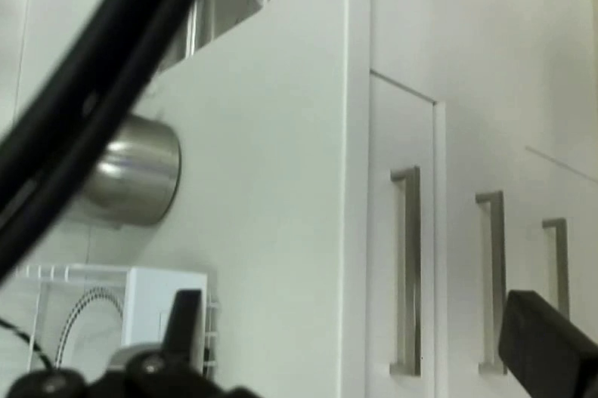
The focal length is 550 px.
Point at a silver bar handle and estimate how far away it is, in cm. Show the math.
Location: (407, 366)
Endpoints: (405, 169), (405, 375)
Apparent span = 375 - 169 = 206 px
Real span: about 23.4 cm
Depth = focal length * real span / apparent span = 550 * 23.4 / 206 = 62.5 cm
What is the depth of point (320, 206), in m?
0.58
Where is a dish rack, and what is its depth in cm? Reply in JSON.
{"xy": [68, 310], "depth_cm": 99.9}
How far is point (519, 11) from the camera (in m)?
0.91
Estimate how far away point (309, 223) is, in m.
0.59
